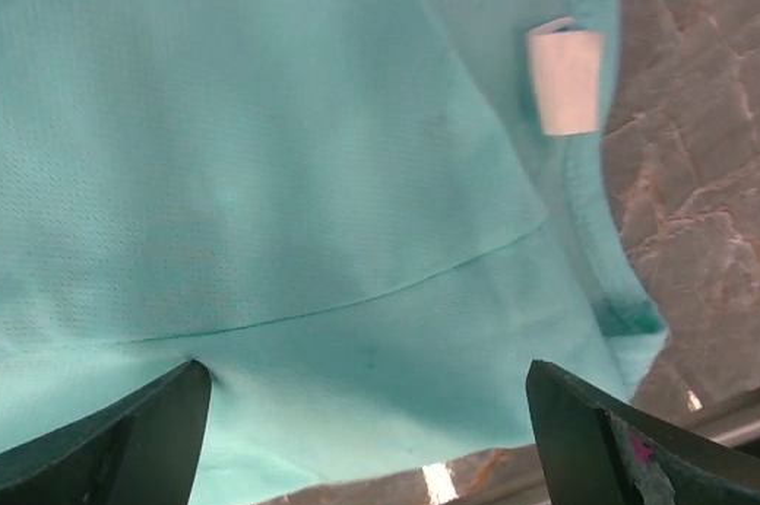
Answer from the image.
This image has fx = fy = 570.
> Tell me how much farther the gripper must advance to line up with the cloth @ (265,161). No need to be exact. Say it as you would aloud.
Four centimetres.
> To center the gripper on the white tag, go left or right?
Right.
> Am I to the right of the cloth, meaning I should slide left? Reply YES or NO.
YES.
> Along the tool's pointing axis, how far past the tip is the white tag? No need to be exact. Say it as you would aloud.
Six centimetres.
